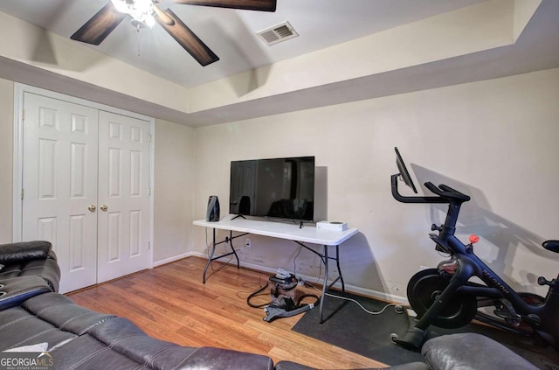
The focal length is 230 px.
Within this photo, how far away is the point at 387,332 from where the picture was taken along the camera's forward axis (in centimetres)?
190

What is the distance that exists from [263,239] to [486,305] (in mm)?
2324

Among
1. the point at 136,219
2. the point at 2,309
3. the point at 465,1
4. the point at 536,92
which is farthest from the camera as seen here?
the point at 136,219

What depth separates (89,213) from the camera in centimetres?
274

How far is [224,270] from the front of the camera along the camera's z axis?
326 centimetres

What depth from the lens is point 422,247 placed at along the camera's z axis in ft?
7.54

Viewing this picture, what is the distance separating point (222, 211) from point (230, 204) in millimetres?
487

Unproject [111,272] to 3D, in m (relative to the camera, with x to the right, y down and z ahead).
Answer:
(-2.10, 1.09, 2.92)

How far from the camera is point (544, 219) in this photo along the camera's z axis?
1902 millimetres

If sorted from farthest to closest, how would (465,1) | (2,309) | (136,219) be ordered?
(136,219)
(465,1)
(2,309)

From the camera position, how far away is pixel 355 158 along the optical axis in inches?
103

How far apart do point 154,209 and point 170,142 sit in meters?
1.04

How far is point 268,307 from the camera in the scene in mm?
2184

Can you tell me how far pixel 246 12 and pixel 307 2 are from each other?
0.45 metres

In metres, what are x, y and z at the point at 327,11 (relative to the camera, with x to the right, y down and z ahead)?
(0.36, -1.28, 1.73)

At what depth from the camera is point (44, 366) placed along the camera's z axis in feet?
2.08

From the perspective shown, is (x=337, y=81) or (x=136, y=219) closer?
(x=337, y=81)

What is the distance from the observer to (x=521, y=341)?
5.83 ft

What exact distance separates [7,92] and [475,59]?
4002 mm

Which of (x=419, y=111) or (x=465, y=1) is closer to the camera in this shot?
(x=465, y=1)

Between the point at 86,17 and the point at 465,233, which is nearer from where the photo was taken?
the point at 86,17

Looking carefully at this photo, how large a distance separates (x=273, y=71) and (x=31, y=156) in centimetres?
256

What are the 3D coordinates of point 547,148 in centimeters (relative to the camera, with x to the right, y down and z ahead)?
(217, -30, 190)
